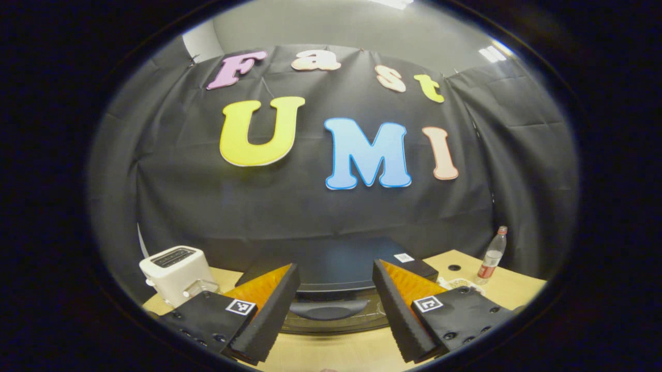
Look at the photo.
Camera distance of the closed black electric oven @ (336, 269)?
about 28.7 cm
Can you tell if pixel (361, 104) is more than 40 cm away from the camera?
yes
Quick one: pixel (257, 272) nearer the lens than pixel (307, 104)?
yes
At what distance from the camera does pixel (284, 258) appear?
about 34.1 cm
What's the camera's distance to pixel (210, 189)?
about 50.6 cm
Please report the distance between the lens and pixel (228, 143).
about 52.8 cm
